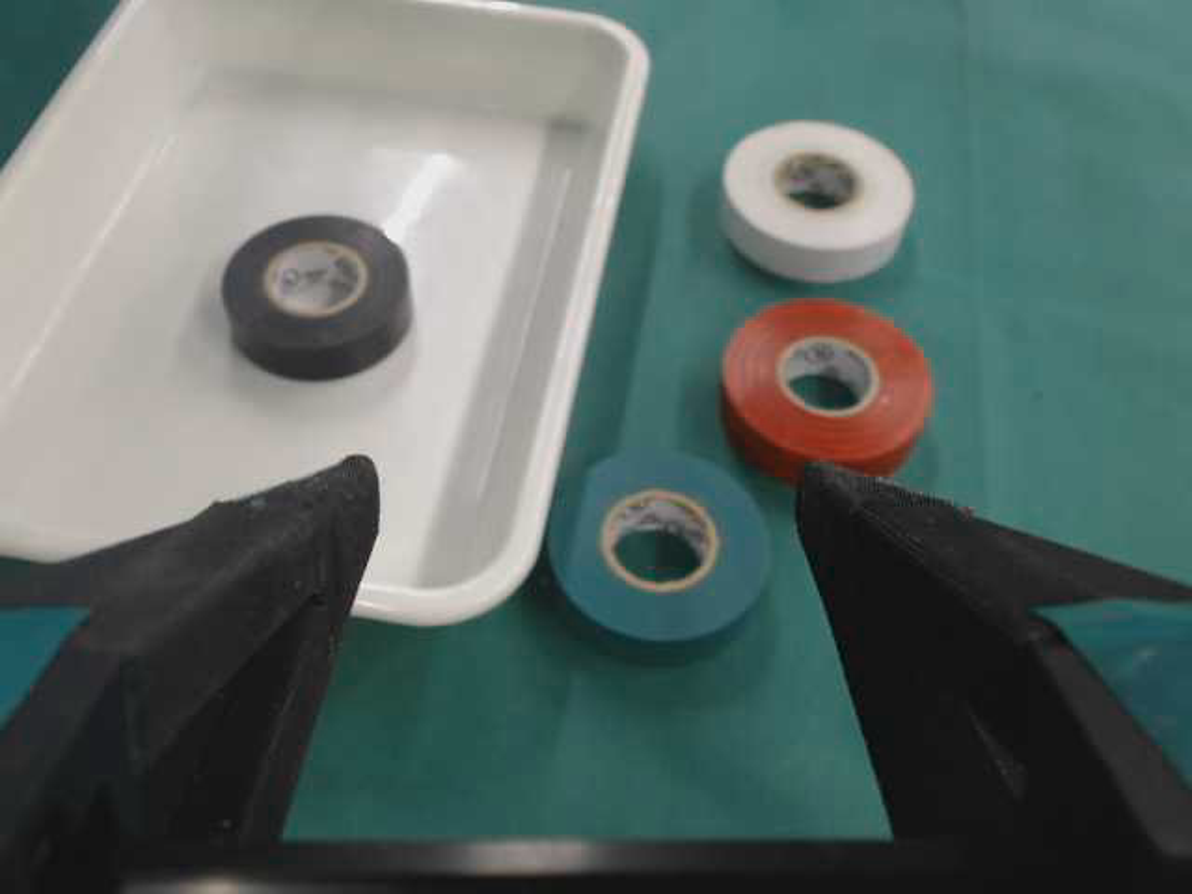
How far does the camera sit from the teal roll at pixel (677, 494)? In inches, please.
Around 14.9 in.
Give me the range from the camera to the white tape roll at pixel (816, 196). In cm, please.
Around 48.6 cm.
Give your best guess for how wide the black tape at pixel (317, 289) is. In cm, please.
Around 6.3 cm.
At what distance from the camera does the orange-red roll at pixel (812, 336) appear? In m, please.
Around 0.424 m.
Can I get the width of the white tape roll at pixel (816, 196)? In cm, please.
Around 7.5 cm.
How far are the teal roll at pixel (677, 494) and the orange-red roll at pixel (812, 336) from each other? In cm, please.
Around 8.8 cm.
